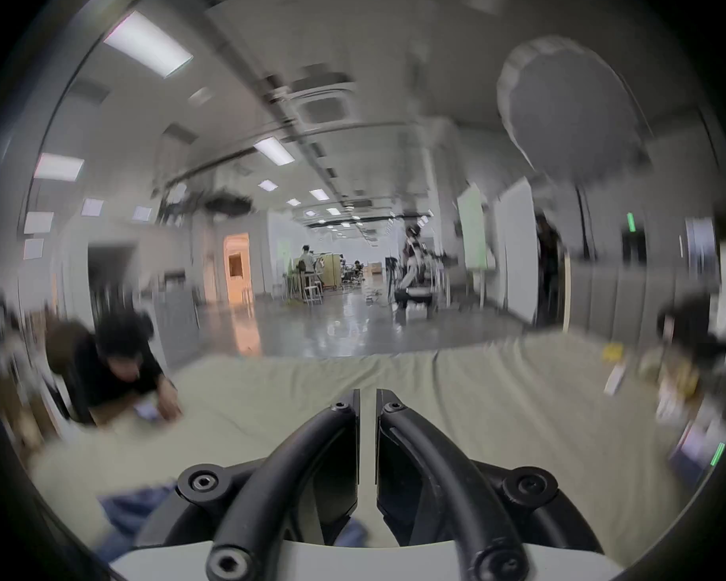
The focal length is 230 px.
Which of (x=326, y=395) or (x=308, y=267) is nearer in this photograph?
(x=326, y=395)

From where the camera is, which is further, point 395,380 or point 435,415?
point 395,380

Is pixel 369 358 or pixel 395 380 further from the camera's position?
pixel 369 358

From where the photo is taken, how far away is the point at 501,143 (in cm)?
349.0

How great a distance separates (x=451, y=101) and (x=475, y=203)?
1.86 meters

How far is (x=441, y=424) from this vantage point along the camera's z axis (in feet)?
1.59

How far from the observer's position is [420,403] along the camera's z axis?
1.923ft

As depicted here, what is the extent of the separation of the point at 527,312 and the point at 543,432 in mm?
2487

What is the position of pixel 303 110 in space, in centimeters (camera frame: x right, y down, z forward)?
(-91.8, -273.0, 264.5)

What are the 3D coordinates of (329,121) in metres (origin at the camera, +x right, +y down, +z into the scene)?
(-0.563, -2.773, 3.018)

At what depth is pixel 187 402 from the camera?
49.9cm

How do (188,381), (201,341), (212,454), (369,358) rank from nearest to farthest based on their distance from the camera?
(212,454), (188,381), (369,358), (201,341)

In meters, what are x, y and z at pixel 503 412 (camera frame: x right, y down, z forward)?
(0.391, 0.340, 0.490)

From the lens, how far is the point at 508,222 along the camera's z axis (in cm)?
271.8

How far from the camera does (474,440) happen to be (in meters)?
0.41

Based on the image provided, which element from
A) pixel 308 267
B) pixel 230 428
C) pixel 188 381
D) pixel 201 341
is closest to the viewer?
pixel 230 428

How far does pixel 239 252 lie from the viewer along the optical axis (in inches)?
199.84

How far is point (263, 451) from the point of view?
14.99 inches

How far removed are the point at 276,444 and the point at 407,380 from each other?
0.47m

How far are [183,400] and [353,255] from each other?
5.60 meters

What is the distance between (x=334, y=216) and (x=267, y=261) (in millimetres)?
2134

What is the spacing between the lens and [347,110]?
2.75m

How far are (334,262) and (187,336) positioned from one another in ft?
12.98
